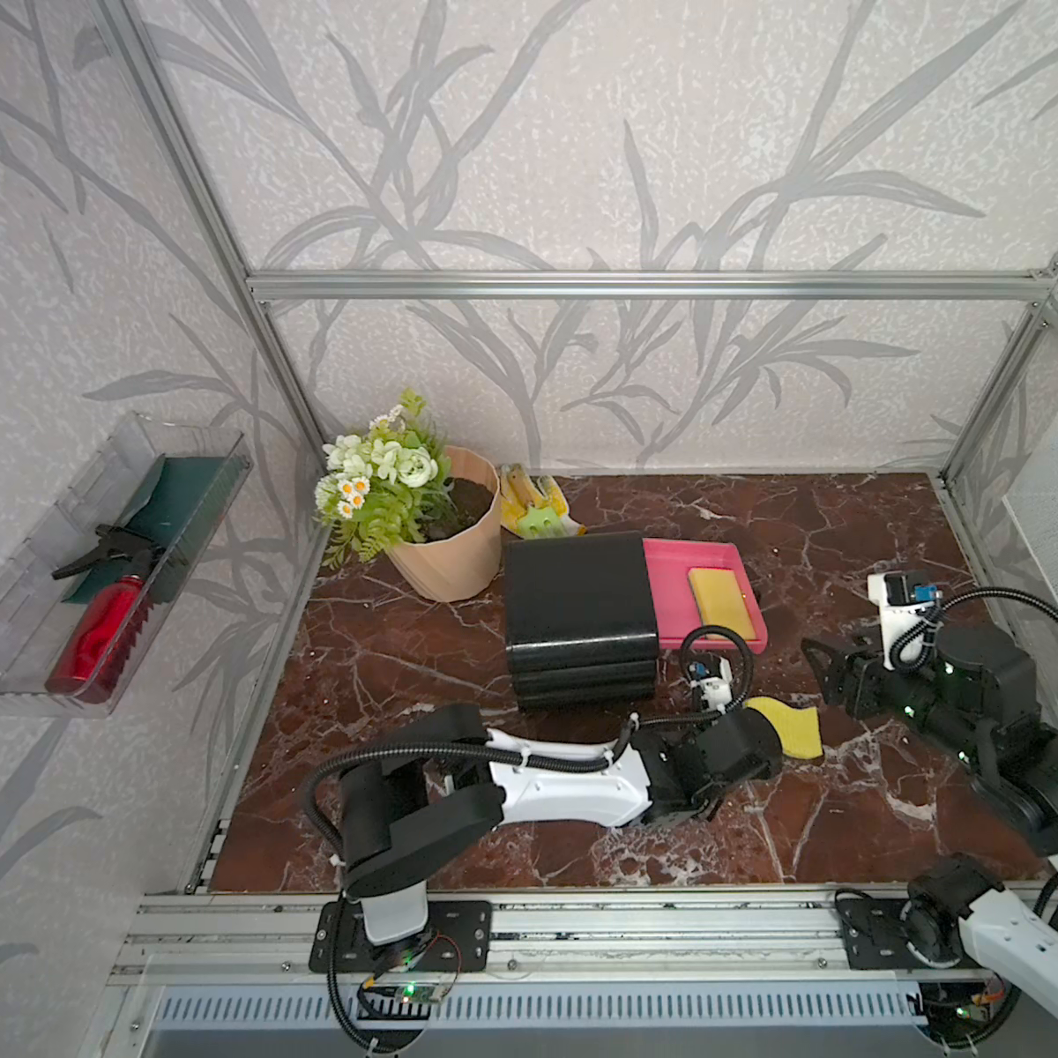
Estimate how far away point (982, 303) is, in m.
1.01
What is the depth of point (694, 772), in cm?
63.1
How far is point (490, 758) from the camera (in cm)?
47.7
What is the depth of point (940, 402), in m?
1.15
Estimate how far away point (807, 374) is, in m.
1.11
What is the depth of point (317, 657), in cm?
99.2
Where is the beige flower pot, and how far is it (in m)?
(452, 564), 0.943 m
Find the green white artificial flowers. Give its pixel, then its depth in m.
(378, 484), 0.814 m
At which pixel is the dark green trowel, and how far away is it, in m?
(178, 497), 0.768 m
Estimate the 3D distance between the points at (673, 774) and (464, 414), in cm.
77.5
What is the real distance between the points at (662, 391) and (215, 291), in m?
0.69
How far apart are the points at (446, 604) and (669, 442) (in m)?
0.50
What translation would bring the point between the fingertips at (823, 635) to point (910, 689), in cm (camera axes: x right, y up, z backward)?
4.1, -3.0, 12.1
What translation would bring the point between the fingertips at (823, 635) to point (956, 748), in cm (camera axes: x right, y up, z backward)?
5.9, -6.9, 16.6
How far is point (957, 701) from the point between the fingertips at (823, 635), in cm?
19.5
